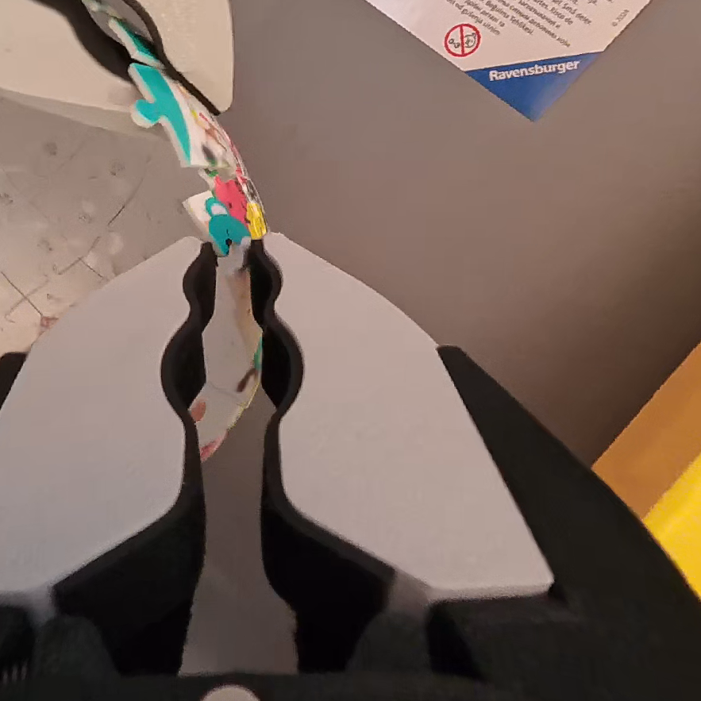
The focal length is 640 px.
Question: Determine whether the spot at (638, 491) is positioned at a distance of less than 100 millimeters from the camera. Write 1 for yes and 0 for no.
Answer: 0

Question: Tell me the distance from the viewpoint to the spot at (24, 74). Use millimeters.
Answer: 114 millimeters

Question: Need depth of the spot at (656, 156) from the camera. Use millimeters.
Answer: 218 millimeters

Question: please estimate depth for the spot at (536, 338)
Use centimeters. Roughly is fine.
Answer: 22 centimeters

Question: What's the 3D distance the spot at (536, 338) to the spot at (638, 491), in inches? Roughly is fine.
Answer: 3 inches

